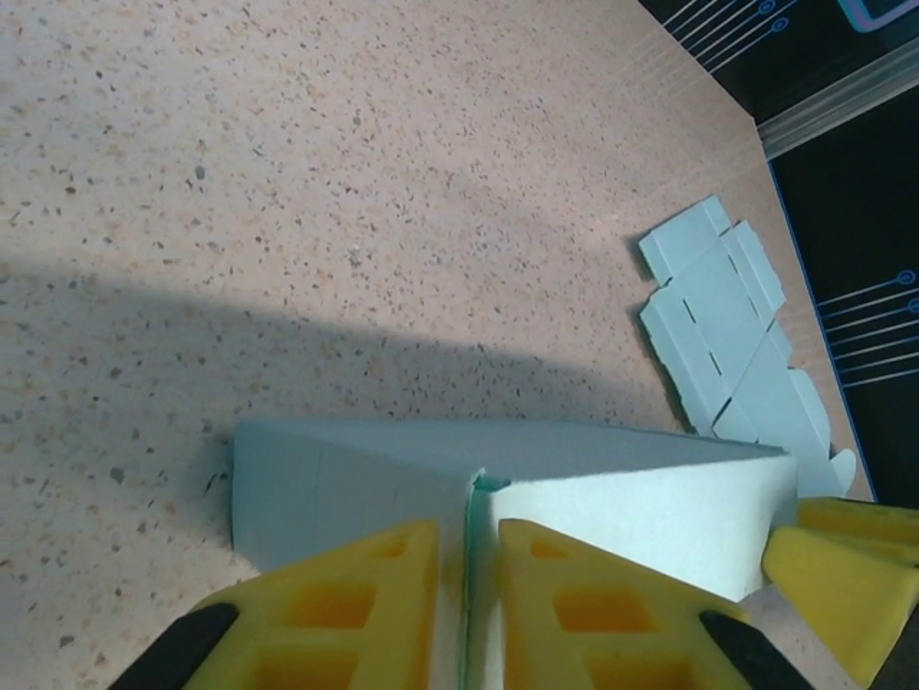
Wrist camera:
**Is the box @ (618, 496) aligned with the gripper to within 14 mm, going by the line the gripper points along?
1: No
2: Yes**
1

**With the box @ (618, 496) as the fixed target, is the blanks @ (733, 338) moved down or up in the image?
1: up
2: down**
2

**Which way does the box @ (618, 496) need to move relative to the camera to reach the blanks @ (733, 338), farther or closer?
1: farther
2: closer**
1

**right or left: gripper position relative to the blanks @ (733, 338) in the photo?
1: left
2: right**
1

